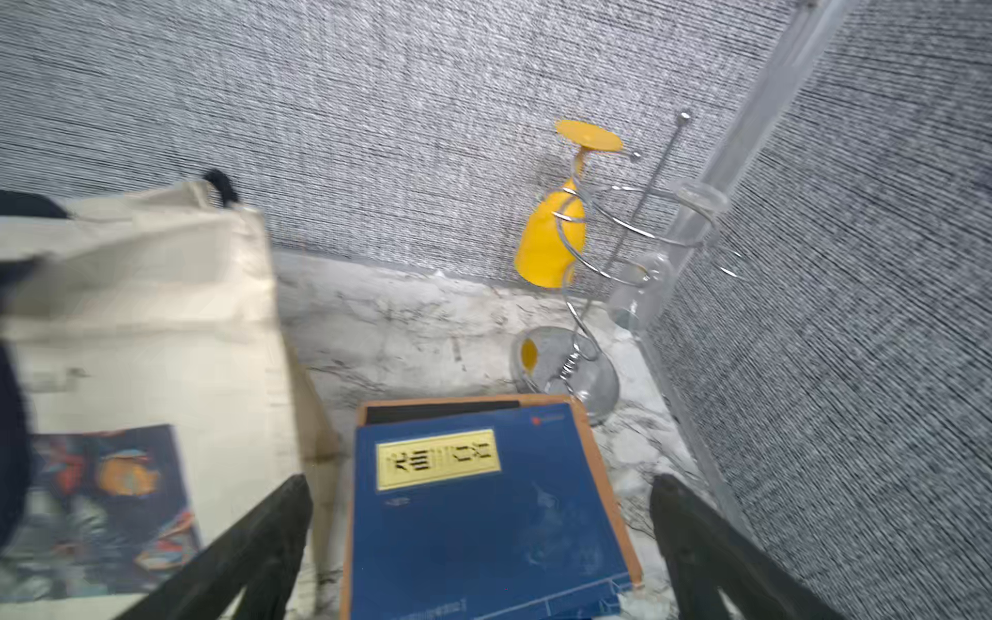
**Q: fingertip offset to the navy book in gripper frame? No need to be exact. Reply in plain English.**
0 mm right, 158 mm down and 96 mm forward to get there.

